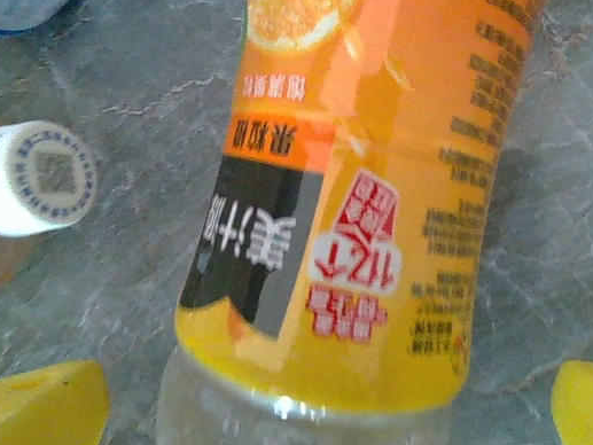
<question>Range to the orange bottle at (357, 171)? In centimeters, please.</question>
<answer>6.9</answer>
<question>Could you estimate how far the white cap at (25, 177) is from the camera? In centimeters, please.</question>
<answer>11.8</answer>
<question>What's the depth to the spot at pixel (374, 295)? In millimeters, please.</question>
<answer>70</answer>
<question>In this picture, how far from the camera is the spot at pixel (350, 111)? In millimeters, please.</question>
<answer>69</answer>
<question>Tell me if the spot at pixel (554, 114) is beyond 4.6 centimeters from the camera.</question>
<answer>Yes</answer>
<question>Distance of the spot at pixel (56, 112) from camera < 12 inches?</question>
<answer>Yes</answer>
